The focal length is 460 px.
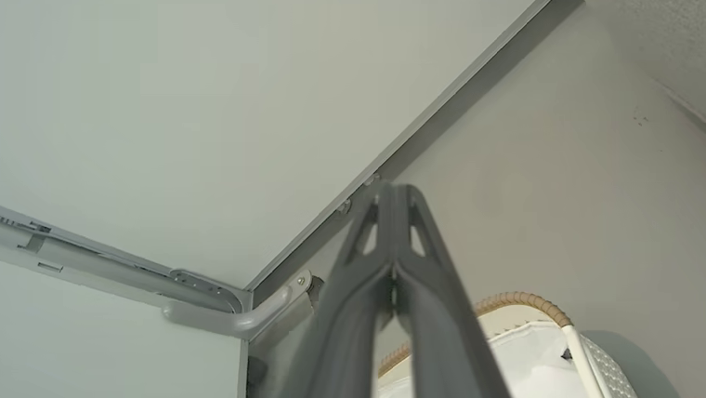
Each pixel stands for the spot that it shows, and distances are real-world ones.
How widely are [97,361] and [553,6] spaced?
95.1 cm

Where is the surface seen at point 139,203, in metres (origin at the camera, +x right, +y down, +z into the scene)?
(-0.392, 0.006, 0.862)

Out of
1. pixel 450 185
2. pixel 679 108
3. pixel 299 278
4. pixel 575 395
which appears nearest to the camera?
pixel 575 395

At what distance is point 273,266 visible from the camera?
1.024 m

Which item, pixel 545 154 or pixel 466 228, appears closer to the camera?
pixel 545 154

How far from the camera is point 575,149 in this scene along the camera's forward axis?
1.995 ft

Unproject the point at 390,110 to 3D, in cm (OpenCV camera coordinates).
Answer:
(6.6, -15.6, 78.5)

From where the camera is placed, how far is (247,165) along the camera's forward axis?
2.733ft

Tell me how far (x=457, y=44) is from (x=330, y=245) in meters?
0.503

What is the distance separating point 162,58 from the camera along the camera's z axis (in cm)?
68.1

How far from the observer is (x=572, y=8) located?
2.325ft

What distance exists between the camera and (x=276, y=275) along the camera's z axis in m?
1.077

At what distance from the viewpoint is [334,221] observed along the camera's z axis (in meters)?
1.025

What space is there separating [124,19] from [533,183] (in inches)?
24.75

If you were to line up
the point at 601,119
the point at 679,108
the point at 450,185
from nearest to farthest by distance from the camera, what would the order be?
1. the point at 679,108
2. the point at 601,119
3. the point at 450,185

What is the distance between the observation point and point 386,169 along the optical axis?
0.940 metres

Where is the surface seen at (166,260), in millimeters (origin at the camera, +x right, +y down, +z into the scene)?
(-382, 126, 972)

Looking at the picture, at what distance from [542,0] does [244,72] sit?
1.583 ft

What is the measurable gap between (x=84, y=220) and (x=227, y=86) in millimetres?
402

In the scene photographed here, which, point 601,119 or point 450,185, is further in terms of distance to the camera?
point 450,185

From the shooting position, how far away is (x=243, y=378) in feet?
2.966

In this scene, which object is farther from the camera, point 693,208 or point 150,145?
point 150,145

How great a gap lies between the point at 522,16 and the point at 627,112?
0.781ft
